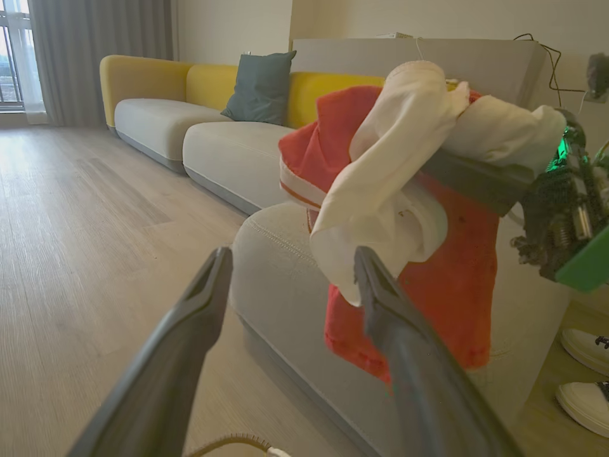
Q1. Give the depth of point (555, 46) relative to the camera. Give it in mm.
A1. Roughly 1294 mm.

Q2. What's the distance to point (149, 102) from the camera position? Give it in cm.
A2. Roughly 209.9 cm.

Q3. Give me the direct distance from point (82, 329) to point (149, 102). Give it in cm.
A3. Roughly 184.2 cm.

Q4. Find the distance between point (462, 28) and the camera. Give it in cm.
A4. Roughly 155.0 cm.

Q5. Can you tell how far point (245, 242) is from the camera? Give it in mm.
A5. Roughly 651 mm.

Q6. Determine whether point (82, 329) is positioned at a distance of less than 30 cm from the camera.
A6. No.

